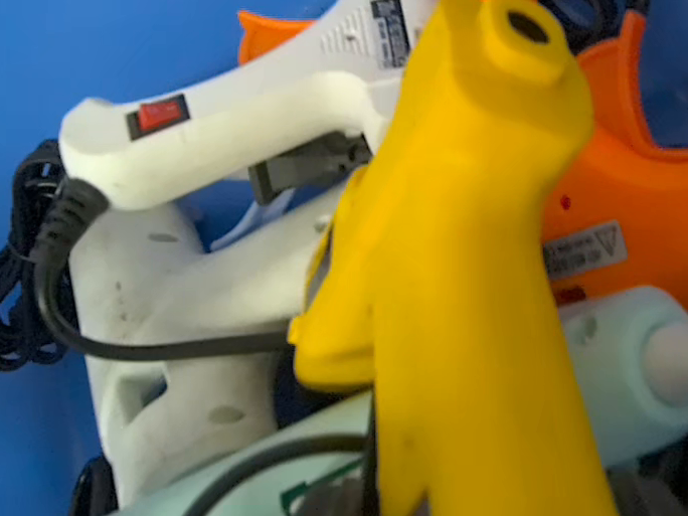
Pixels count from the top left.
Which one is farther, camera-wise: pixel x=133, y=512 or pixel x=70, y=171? I think pixel x=70, y=171.
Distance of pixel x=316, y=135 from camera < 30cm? yes
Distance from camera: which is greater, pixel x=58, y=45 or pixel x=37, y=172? I'd go with pixel x=58, y=45.
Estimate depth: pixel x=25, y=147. Maybe 28.4cm.
